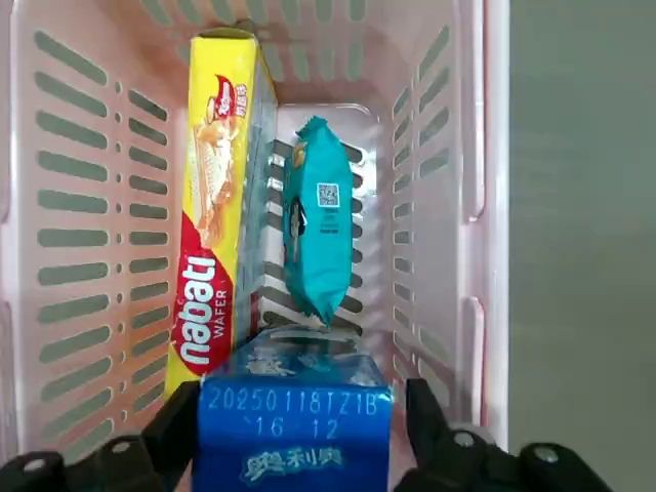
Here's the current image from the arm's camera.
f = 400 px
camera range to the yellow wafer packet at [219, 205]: 19.5 cm
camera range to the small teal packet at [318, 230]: 24.2 cm
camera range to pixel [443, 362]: 16.8 cm
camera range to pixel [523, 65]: 28.5 cm
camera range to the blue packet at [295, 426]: 11.7 cm
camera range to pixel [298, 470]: 11.6 cm
